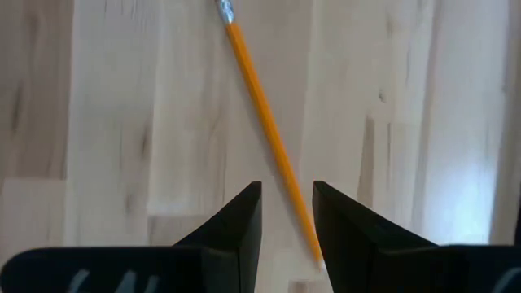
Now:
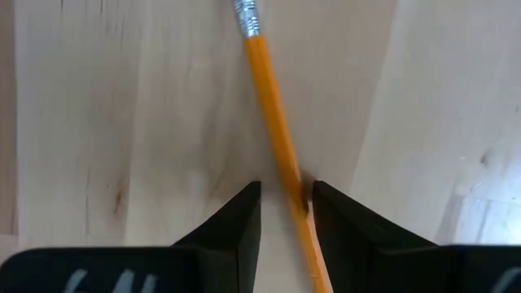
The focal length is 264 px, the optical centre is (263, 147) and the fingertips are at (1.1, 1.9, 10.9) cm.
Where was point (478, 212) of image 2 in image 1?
[384, 131]
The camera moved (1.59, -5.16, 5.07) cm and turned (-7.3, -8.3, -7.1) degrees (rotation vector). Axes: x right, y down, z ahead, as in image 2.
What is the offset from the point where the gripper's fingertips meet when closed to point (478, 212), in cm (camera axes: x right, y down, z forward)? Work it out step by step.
In image 1: (384, 131)
Lens distortion: small
Without the rotation = (384, 131) rotated by (7.3, 8.3, 7.1) degrees = (439, 113)
Disparity in y = 113 - 212 = -99 px
Pixels from centre = 113 - 147 = -34 px
Depth = (focal length * move down - pixels from centre * move ahead) / disparity = (264 * (-5.16) - (-34) * 5.07) / (-99) = (-1362.24 - (-172.38)) / (-99) = -1189.86 / (-99) = 12.0 cm
Right of the camera = (x - centre x) * depth / focal length = (478 - 263) * 12.0 / 264 = 9.8 cm
Down from the camera = (y - centre y) * depth / focal length = (212 - 147) * 12.0 / 264 = 3.0 cm
Offset = (right, down, depth) - fingertips = (9.8, 3.0, 12.0) - (1.1, 1.9, 10.9) = (8.7, 1.1, 1.1) cm
Is that point where the fingertips would close? no
